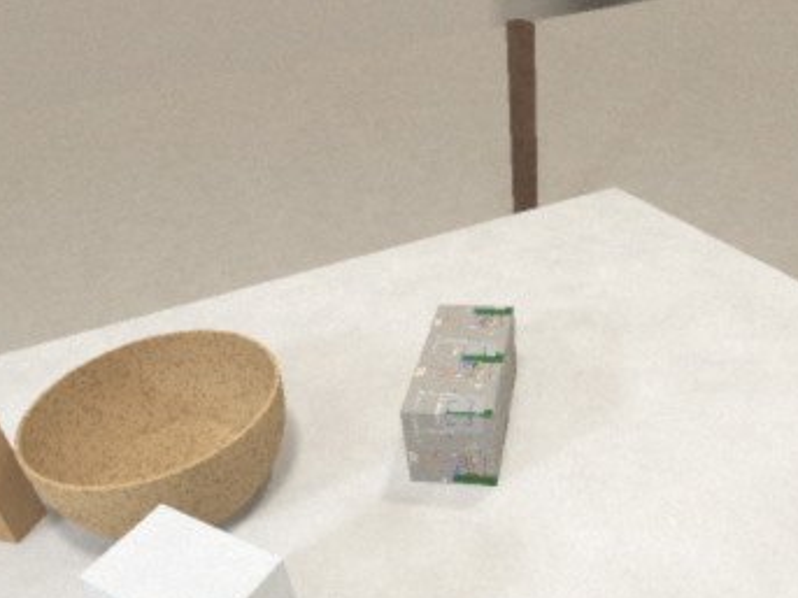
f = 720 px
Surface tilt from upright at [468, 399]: 90°
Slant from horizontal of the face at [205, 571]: 0°
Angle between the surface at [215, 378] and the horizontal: 72°
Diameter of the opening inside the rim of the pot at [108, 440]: 183 millimeters
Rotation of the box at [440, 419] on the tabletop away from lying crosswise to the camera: 76°
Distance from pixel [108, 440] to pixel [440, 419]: 295 millimeters
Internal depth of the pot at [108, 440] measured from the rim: 76 millimeters
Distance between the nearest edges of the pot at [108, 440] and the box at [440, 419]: 93 millimeters
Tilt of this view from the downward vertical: 60°
